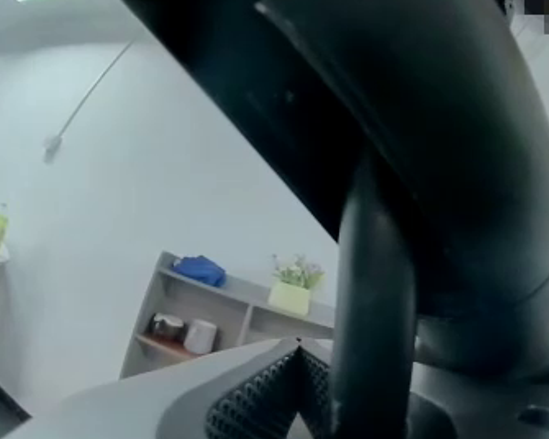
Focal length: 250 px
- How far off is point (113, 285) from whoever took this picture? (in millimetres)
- Close to 876 millimetres.
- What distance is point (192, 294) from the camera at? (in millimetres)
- I'd estimate 823 millimetres.
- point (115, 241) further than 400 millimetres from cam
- yep
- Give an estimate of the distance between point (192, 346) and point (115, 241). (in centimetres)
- 55 centimetres
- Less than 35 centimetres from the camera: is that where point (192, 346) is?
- nope
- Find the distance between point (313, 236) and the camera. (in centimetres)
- I'd say 92 centimetres.
